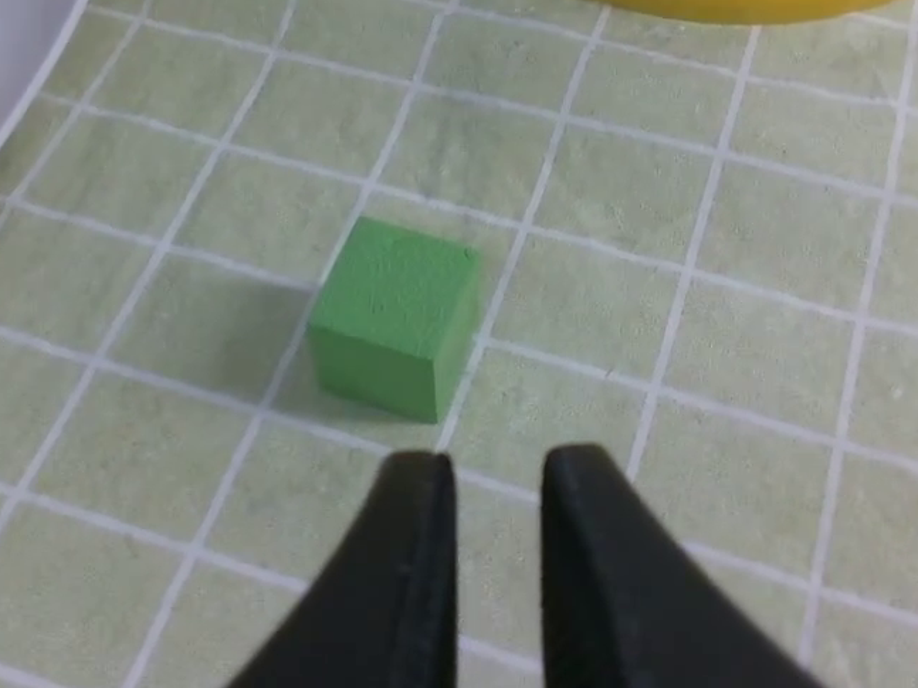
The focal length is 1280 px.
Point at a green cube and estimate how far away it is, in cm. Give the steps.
Pixel: (390, 332)
Opposite edges: (368, 404), (421, 233)
Apparent span = √((421 - 368)² + (404 - 233)²) = 179 px
Actual span ≈ 4.7 cm
Distance from the camera = focal length · actual span / apparent span = 1280 · 4.7 / 179 = 33.6 cm
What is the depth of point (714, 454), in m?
0.336
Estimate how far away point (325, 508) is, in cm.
32.7
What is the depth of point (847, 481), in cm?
33.2
